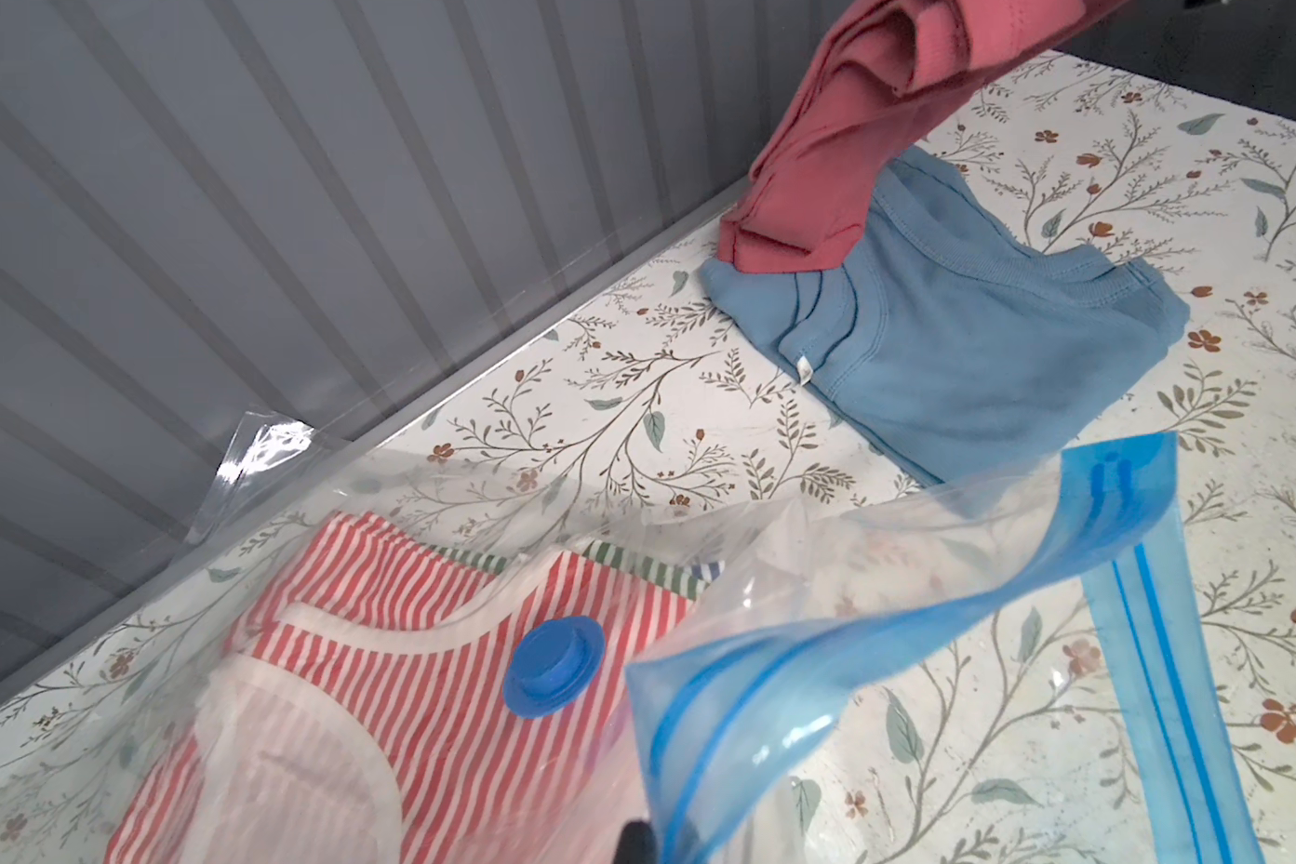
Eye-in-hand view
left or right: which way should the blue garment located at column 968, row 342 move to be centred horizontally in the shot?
left
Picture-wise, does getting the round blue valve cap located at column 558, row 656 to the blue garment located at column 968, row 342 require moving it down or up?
up
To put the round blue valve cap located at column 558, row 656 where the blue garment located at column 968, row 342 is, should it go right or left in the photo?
right
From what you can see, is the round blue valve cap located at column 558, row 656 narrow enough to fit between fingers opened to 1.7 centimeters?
nope
